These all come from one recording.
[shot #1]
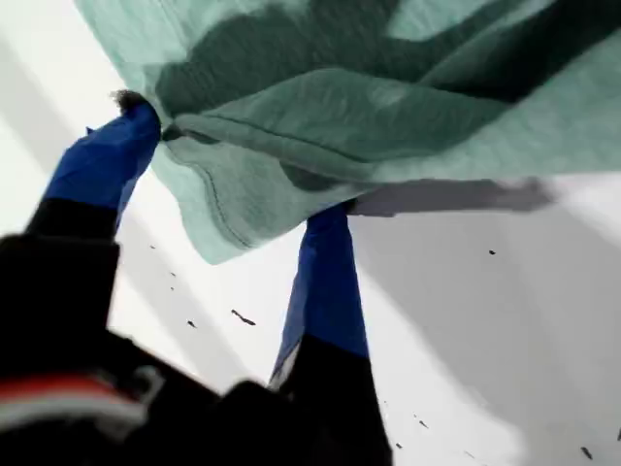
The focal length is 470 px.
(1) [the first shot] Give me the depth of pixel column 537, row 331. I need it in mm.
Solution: 148 mm.
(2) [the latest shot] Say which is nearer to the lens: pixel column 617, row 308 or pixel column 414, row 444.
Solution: Pixel column 617, row 308.
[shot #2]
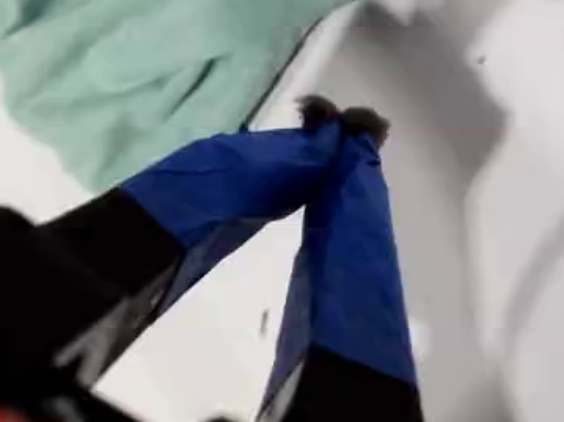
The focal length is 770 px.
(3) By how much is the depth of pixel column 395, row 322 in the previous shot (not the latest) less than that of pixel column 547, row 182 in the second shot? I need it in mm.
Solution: 103 mm.
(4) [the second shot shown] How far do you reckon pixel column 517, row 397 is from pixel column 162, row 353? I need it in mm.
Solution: 154 mm.
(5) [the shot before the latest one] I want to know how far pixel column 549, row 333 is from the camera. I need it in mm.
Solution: 146 mm.
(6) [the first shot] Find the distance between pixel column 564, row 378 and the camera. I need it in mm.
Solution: 155 mm.
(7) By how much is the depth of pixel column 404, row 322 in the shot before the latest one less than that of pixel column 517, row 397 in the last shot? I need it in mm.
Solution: 123 mm.
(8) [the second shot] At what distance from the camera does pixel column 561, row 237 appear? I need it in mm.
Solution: 277 mm.
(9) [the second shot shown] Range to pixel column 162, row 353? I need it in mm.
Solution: 350 mm.
